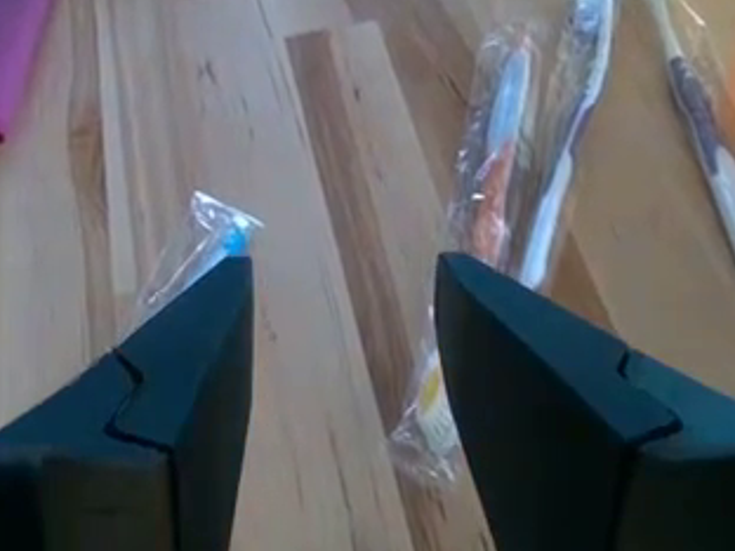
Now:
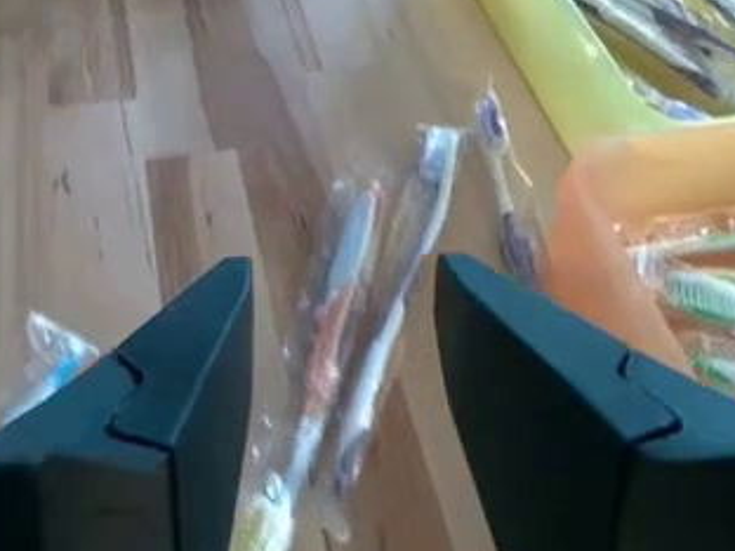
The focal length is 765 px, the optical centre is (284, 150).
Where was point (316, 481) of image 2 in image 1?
hidden
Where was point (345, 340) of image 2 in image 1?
[511, 197]
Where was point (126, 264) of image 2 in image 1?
[278, 142]
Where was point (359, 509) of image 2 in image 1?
hidden
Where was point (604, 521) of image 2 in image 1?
on the gripper
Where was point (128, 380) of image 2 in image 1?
on the gripper
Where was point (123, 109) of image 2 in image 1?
out of view
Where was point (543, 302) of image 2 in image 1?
on the gripper
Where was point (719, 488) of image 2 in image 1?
on the gripper
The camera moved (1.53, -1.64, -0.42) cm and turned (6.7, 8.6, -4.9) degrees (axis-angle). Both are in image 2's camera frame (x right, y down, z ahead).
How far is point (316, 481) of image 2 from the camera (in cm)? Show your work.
Same point in image 1: hidden, so can't triangulate
Estimated depth: about 26.9 cm
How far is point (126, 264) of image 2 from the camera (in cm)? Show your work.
Same point in image 1: (278, 142)
Lens distortion: small
Corrected for the turn = (278, 142) rotated by (-6.7, -8.6, 4.9) degrees = (159, 227)
Parallax in y = 227 - 264 = -37 px
Pixels from centre = 227 - 150 = 77 px
Depth = (focal length * move down - pixels from centre * move ahead) / parallax = (765 * (-1.64) - 77 * (-0.42)) / (-37) = (-1254.6 - (-32.34)) / (-37) = -1222.26 / (-37) = 33.0 cm
